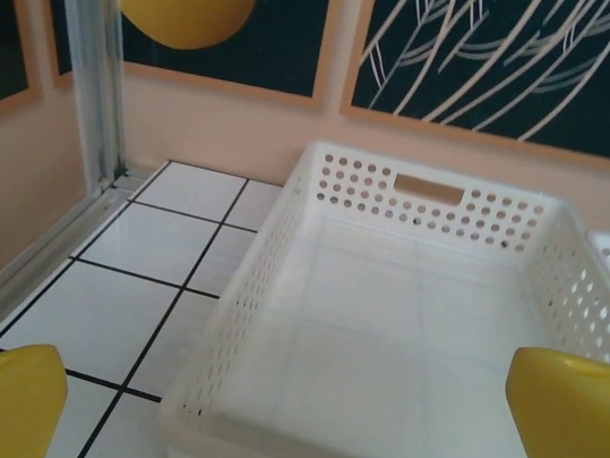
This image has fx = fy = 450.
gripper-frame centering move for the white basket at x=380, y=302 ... right by 8.5 centimeters / down by 17.4 centimeters
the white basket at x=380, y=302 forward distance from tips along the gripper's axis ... 24.1 centimeters
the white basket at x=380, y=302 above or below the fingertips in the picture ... above
